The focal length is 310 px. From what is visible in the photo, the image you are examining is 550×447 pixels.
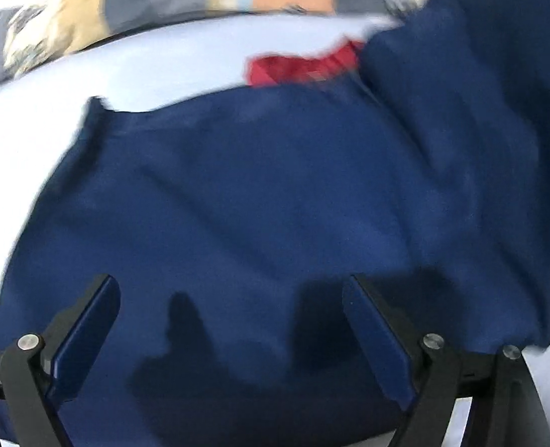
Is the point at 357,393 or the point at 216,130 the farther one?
the point at 216,130

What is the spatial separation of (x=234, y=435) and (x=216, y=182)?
0.522 ft

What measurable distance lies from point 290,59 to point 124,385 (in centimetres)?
33.4

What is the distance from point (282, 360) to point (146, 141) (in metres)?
0.21

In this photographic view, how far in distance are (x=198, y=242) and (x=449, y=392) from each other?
0.497ft

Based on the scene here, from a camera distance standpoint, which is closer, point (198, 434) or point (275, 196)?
point (198, 434)

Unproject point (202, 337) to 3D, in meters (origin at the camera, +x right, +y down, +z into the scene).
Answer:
(-0.034, 0.056, 0.142)

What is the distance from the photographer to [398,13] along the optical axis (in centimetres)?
51.4

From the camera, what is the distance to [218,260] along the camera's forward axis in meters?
0.17

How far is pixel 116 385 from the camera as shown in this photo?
0.12 meters

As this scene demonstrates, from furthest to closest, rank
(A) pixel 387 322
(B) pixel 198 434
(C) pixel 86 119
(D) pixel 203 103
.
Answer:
(D) pixel 203 103 → (C) pixel 86 119 → (B) pixel 198 434 → (A) pixel 387 322

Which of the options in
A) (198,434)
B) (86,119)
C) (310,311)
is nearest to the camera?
(198,434)

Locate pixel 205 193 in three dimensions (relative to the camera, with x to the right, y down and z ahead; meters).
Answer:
(-0.046, -0.020, 0.203)

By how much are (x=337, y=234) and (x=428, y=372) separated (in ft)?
0.39

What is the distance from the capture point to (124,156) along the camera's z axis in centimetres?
23.0

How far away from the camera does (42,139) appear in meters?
0.29

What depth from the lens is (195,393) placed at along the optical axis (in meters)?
0.12

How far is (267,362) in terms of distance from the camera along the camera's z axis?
135 millimetres

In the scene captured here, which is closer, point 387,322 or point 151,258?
point 387,322

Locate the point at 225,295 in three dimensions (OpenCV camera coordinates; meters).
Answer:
(-0.025, 0.038, 0.156)

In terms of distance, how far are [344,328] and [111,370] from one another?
117 mm

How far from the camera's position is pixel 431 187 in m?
0.18

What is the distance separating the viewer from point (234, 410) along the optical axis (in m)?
0.12
